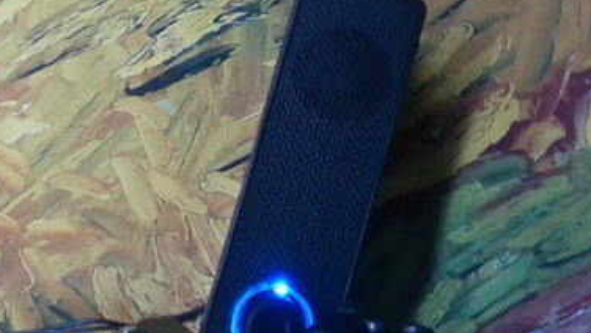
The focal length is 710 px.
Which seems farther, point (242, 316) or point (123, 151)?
point (123, 151)

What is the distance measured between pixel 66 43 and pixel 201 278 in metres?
0.15

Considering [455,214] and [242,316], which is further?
[455,214]

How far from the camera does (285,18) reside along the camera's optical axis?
1.223 feet

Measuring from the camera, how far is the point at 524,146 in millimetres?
366

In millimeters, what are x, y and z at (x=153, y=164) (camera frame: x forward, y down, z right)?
(372, -1, -75)

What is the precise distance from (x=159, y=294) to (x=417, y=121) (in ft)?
0.53

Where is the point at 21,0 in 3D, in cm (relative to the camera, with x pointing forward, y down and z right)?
(37.8, -9.0, -15.0)

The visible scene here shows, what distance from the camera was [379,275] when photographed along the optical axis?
36.6cm

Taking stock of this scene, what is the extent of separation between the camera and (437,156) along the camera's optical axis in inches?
14.48

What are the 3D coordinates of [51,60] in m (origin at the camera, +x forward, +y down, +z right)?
(0.376, -0.057, -0.132)

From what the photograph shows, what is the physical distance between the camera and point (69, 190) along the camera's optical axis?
37.3cm

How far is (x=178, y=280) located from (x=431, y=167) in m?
0.14

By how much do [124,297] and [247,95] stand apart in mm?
123

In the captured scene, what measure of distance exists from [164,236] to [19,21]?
14.1cm

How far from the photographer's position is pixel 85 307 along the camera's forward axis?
1.211 feet

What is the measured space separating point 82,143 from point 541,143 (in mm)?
238

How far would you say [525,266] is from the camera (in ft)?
1.19

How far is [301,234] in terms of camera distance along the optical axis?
0.31 meters

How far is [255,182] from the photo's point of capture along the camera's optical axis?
31.1cm
